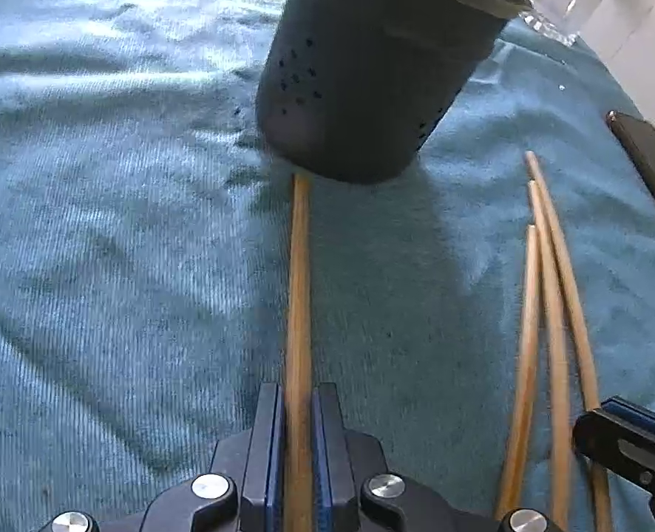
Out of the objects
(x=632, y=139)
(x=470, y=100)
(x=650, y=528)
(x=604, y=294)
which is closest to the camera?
(x=650, y=528)

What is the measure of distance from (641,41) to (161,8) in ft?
1.981

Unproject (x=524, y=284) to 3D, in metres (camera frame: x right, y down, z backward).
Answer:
(0.086, 0.007, -0.185)

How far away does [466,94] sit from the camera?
252 millimetres

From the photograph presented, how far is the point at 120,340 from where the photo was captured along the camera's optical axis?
0.122 meters

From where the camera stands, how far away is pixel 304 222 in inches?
6.48

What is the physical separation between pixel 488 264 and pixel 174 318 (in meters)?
0.127

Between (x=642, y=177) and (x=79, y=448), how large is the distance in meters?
0.389

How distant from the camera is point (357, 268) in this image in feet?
0.530

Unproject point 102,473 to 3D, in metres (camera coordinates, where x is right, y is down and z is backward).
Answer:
(-0.060, 0.056, -0.102)

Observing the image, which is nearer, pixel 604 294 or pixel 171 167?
pixel 171 167

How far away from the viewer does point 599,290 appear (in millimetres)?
203

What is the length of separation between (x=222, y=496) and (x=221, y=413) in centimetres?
4.8

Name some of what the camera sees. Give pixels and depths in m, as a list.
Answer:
- single chopstick (300, 290): 0.149 m

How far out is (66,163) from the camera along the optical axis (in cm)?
14.6

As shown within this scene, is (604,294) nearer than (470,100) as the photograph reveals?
Yes

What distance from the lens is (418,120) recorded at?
158 millimetres

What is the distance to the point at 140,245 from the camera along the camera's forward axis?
14.0 centimetres
